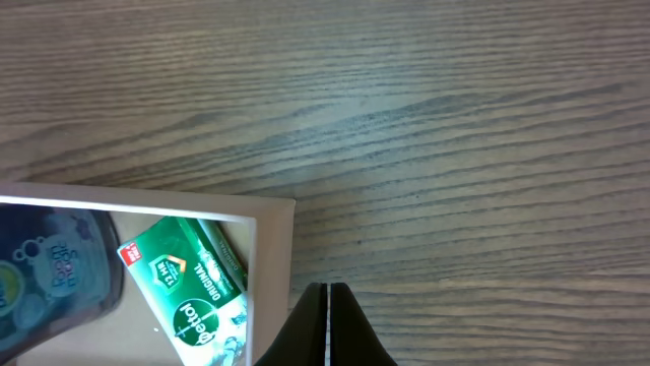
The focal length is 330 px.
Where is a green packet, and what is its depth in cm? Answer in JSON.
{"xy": [184, 265], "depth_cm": 18.6}
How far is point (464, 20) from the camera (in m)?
0.210
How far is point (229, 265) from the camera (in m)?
0.193
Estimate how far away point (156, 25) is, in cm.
21.8
